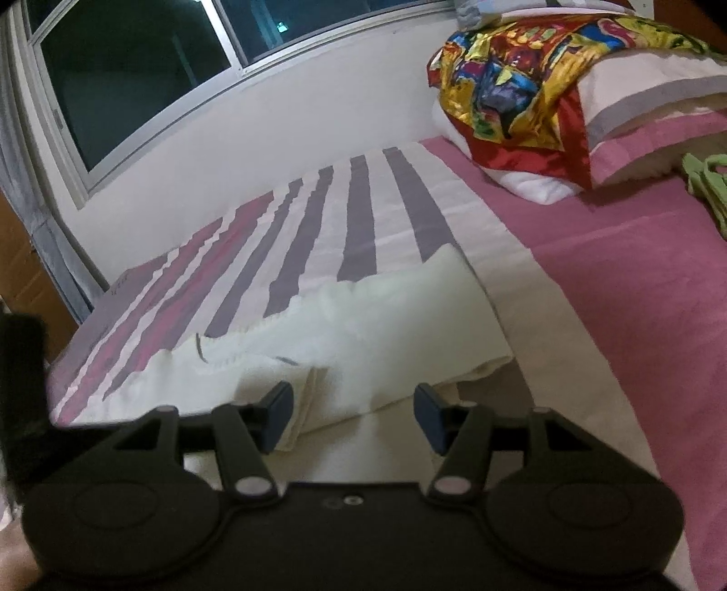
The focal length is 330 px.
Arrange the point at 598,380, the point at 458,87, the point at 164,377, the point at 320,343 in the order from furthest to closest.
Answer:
1. the point at 458,87
2. the point at 164,377
3. the point at 320,343
4. the point at 598,380

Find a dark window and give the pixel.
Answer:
(136, 69)

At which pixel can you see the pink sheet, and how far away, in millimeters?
(636, 296), 214 millimeters

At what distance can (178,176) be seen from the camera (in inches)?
40.23

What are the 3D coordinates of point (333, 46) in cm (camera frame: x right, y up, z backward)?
(-6.5, 81.2, -81.0)

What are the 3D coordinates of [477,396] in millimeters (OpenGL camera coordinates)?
(84, -59, -216)

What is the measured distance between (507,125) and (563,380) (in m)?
0.336

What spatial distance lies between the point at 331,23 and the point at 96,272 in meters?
1.398

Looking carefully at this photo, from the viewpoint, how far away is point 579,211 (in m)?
0.341

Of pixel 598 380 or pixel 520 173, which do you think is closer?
pixel 598 380

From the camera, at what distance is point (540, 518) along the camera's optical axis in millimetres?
43

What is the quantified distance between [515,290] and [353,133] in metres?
0.874

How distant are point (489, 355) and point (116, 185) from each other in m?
1.397

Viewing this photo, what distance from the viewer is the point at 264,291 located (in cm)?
47.7

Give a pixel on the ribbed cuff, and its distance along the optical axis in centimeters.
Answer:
(309, 392), 27.0 centimeters

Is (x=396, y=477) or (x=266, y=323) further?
(x=266, y=323)

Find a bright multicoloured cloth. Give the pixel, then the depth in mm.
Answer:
[500, 82], 351 mm

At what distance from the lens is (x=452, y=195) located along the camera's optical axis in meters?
0.500

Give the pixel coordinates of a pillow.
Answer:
(644, 104)

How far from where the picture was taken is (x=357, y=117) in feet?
3.050

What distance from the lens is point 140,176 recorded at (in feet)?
3.300

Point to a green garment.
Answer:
(709,182)

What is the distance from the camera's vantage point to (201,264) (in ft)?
2.467
